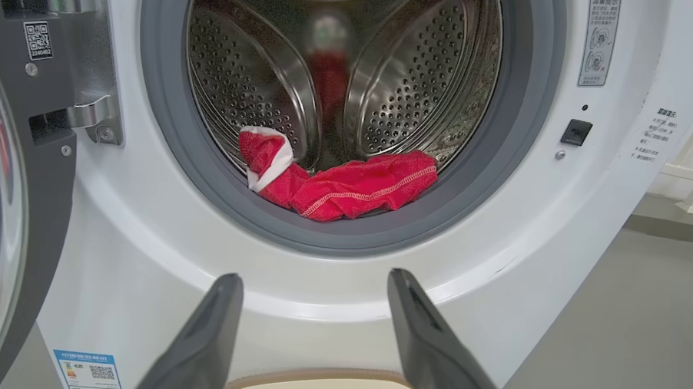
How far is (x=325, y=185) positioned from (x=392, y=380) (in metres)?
0.25

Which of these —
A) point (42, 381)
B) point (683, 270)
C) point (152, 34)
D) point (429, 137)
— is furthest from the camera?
point (683, 270)

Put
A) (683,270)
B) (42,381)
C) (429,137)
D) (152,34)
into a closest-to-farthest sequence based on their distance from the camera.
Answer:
(152,34), (42,381), (429,137), (683,270)

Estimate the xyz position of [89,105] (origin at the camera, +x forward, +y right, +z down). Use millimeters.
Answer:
(250, -176, -61)

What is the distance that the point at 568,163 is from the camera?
35.9 centimetres

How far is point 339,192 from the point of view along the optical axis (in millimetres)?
414

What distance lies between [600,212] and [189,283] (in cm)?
40.0

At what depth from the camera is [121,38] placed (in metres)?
0.26

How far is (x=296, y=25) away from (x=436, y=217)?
0.38 meters

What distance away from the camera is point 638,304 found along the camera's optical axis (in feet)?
3.04

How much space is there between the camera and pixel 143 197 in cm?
31.2

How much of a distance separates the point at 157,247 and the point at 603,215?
422mm

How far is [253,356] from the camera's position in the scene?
1.353 feet

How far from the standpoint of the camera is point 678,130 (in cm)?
33.6

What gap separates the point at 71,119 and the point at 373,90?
1.560ft

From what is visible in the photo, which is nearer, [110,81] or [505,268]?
[110,81]

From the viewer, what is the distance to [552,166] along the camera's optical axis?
36.0 centimetres

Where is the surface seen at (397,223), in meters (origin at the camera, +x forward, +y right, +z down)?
(0.380, 0.051, 0.031)

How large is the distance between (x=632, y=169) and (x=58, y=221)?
0.47 metres

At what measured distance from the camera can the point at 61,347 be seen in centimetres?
36.1

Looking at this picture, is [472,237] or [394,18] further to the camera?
[394,18]

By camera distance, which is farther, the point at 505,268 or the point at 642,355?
the point at 642,355

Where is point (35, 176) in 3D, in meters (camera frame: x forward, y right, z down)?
(0.213, -0.187, -0.011)
